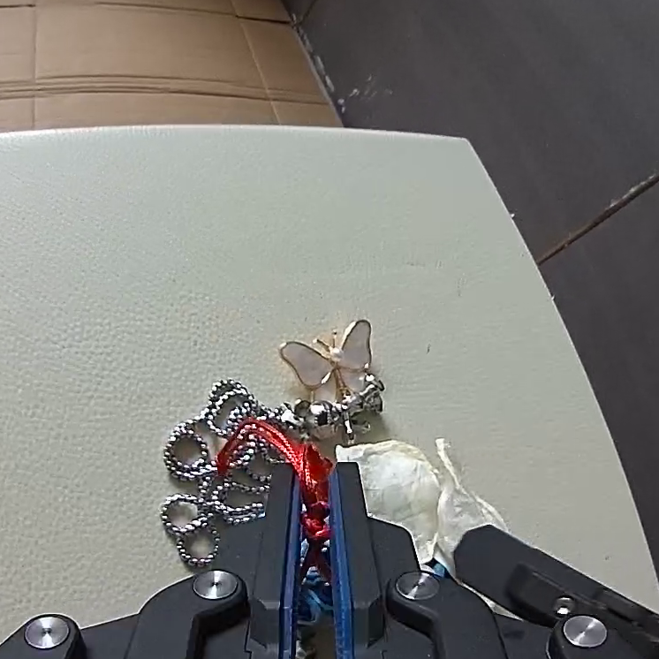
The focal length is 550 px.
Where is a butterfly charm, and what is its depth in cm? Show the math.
Location: (318, 363)
Opposite edges: (325, 341), (343, 396)
Size in pixels = √((343 - 325)² + (396 - 341)²) = 58 px
Real size ≈ 2.2 cm
Distance from the camera = focal length × real size / size in pixels = 550 × 2.2 / 58 = 20.9 cm
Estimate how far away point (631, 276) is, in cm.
56.5
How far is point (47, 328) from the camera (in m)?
0.17
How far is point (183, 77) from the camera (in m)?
0.87
